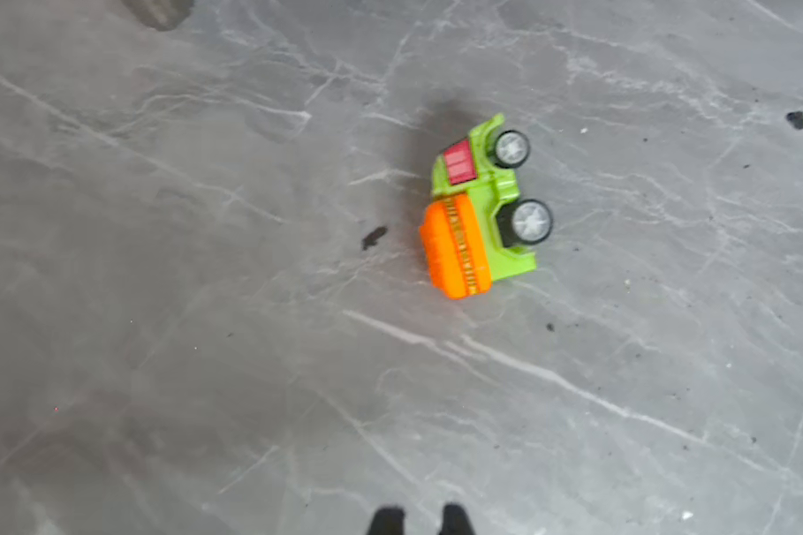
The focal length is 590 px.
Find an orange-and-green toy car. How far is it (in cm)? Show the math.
Location: (480, 231)
Opposite edges: (459, 141), (501, 278)
Apparent size = sqrt((501 - 459)**2 + (278 - 141)**2) = 143 px
Actual size ~ 4.2 cm
Distance = focal length * actual size / apparent size = 590 * 4.2 / 143 = 17.3 cm
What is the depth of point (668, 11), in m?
0.224
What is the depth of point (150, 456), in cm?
19.0
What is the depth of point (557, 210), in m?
0.208
